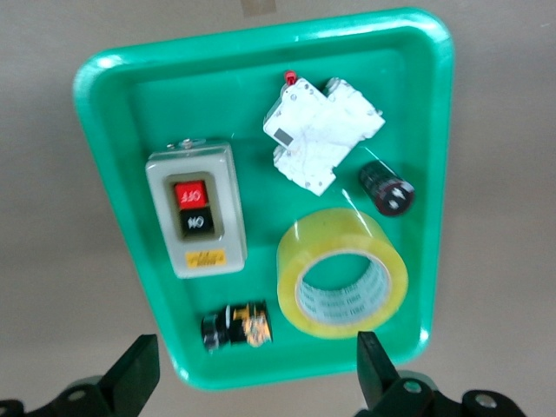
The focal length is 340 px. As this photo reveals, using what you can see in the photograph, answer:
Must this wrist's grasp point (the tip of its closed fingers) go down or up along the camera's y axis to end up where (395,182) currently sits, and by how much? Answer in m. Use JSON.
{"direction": "up", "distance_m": 0.084}

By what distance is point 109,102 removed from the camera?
242 millimetres

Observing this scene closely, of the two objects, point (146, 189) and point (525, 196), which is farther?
point (525, 196)

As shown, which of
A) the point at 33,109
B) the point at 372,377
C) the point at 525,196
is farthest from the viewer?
the point at 525,196

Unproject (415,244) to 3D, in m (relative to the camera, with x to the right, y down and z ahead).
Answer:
(0.123, 0.029, 0.306)

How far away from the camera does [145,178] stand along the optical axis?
0.27 metres

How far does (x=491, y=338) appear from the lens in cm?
39.0

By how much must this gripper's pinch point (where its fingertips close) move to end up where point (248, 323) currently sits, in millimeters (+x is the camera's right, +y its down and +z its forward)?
(-20, 45, 160)

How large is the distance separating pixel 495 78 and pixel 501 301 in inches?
9.42

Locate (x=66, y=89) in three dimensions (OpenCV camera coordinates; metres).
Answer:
(-0.162, -0.093, 0.253)

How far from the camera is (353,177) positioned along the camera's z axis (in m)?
0.29

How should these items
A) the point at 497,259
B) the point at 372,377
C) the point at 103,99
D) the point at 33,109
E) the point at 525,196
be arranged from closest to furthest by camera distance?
1. the point at 372,377
2. the point at 103,99
3. the point at 33,109
4. the point at 525,196
5. the point at 497,259

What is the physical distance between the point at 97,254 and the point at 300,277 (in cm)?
19.2

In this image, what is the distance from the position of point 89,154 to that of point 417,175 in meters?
0.27

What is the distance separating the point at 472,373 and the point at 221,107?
429 mm

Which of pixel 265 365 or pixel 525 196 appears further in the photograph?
pixel 265 365

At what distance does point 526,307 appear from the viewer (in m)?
0.37

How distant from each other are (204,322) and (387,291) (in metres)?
0.18

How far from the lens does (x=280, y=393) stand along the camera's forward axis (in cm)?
41.2

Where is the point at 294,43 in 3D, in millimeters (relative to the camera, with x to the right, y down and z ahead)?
(10, -114, 225)

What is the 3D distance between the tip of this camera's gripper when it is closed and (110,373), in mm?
69

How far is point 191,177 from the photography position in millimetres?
233

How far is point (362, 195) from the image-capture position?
0.30 m

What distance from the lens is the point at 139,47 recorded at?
22.2 cm

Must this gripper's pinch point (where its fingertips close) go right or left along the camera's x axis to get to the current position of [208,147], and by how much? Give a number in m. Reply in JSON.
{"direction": "left", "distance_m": 0.044}

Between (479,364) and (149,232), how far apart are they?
41.2cm
